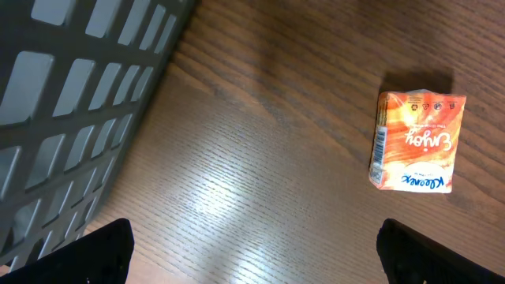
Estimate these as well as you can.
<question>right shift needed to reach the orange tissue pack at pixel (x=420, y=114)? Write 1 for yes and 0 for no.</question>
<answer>1</answer>
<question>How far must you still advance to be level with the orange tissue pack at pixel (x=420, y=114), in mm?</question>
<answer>Around 105 millimetres.</answer>
